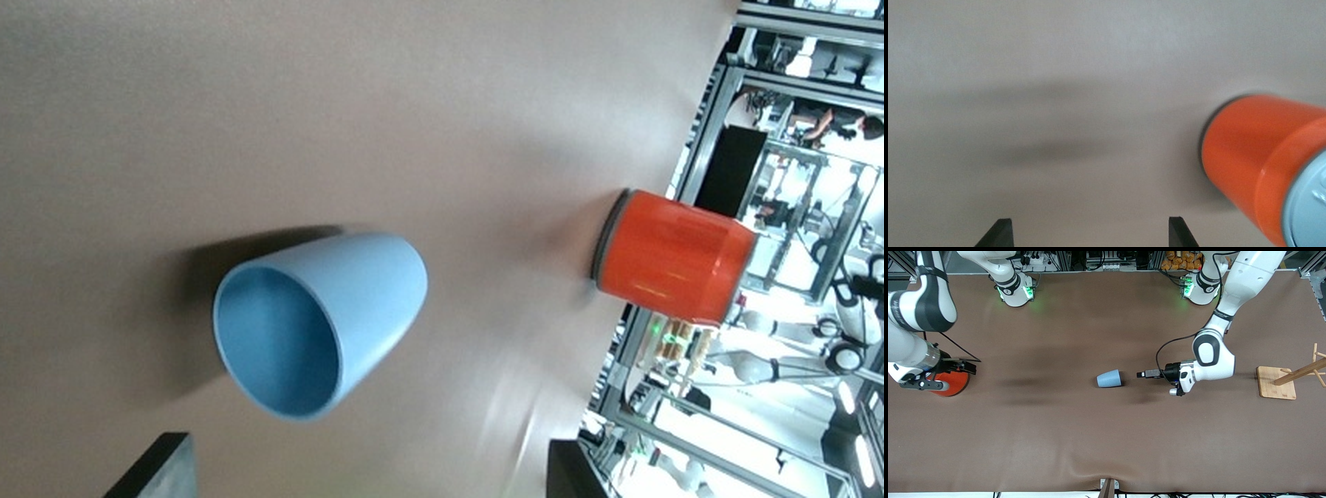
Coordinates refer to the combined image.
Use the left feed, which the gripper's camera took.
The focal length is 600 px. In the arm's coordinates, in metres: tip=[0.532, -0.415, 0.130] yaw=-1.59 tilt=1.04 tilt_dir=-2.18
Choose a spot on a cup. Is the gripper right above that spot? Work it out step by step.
Cup: pixel (319, 343)
Where the gripper would land: (88, 292)
Gap right in the picture ≈ 0.090 m
Gap up in the picture ≈ -0.080 m
Picture right, in the arm's axes = (cos(yaw), sin(yaw)) = (cos(-1.59), sin(-1.59)) = (-0.019, -1.000)
Picture up, in the arm's axes = (-sin(yaw), cos(yaw)) = (1.000, -0.019)
Move = gap right * picture right + gap up * picture up = 0.090 * (-0.019, -1.000) + (-0.080) * (1.000, -0.019) = (-0.082, -0.088) m
Goal = tip + move = (0.532, -0.415) + (-0.082, -0.088) = (0.450, -0.503) m
Distance to move = sqrt((-0.082)^2 + (-0.088)^2) = 0.120 m
Lined up (within 0.02 m)? 0.120 >= 0.02, so no
